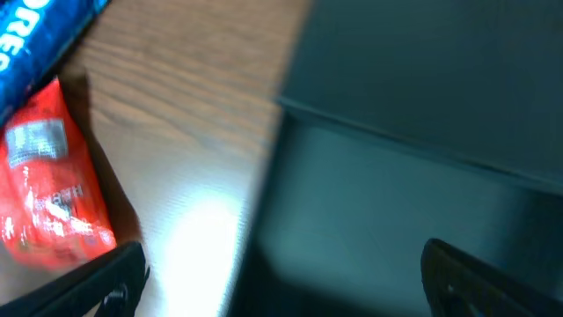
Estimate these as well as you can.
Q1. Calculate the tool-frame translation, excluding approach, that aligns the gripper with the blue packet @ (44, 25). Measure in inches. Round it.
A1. Left 7 in / up 3 in

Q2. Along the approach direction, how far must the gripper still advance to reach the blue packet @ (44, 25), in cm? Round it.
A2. 17 cm

